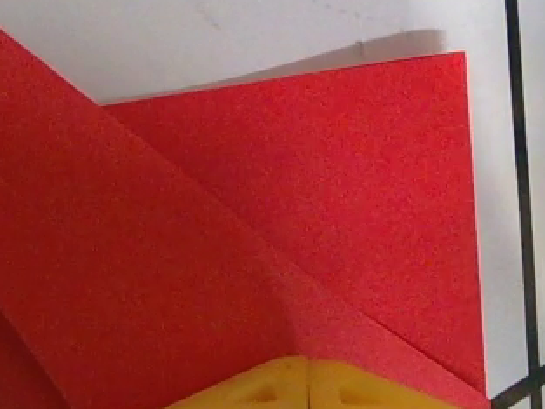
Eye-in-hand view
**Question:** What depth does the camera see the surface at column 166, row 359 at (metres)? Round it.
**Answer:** Roughly 0.08m.

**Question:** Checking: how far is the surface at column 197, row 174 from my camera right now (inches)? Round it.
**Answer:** Roughly 3in.

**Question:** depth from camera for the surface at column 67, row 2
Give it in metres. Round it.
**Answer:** Roughly 0.07m.

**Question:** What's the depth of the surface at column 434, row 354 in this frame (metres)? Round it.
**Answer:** Roughly 0.11m.

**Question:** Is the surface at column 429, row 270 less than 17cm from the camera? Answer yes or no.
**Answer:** Yes.

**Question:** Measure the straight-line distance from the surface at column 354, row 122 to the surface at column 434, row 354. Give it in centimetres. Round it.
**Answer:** Roughly 4cm.

